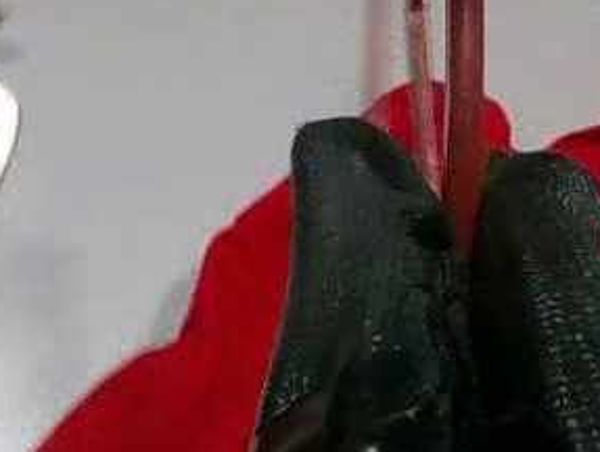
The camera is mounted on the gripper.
What's the depth of the spot at pixel (105, 210) in this frame? (in cm) Round it.
36 cm

Please compute the straight-line distance between the spot at pixel (36, 436) and the spot at pixel (74, 300). (in cm) Round it.
6 cm

Hey, which is nearer the camera, the spot at pixel (74, 300) or the spot at pixel (542, 245)?
The spot at pixel (542, 245)

Estimate the camera's range to the spot at pixel (36, 436). (in cm) Round it.
27 cm

the camera and the spot at pixel (109, 281) more than 59 cm apart? True or false?
False

Quick one: the spot at pixel (575, 268) nearer the lens than the spot at pixel (310, 130)? True or false?
True

